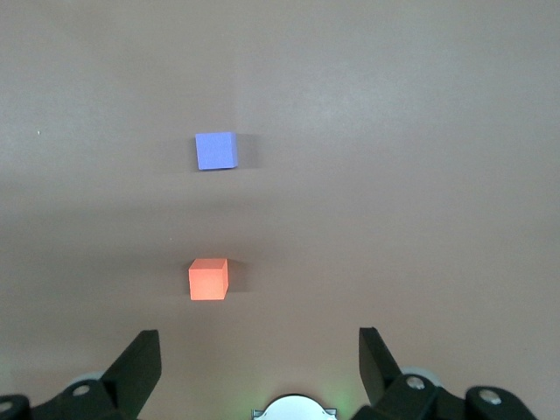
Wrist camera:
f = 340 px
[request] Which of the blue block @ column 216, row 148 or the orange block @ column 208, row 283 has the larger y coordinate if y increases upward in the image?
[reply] the blue block
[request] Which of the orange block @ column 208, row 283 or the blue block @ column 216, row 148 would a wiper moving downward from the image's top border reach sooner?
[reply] the blue block
